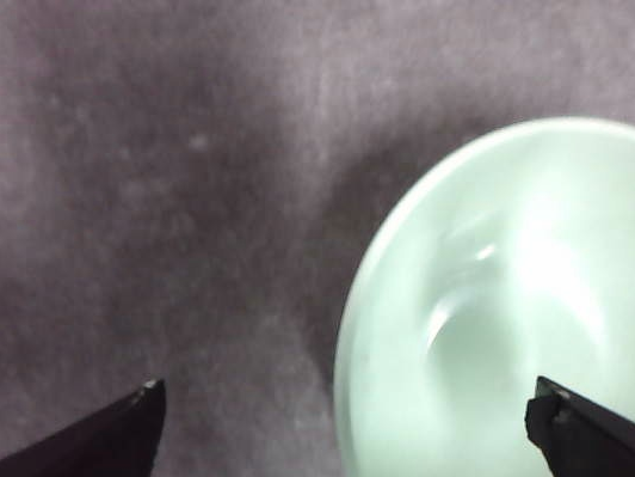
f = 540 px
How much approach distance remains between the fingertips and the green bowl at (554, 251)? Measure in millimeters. 66 millimeters
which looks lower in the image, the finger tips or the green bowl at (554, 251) the finger tips
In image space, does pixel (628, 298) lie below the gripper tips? no
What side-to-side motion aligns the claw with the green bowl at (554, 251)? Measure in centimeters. 7.1 centimeters right
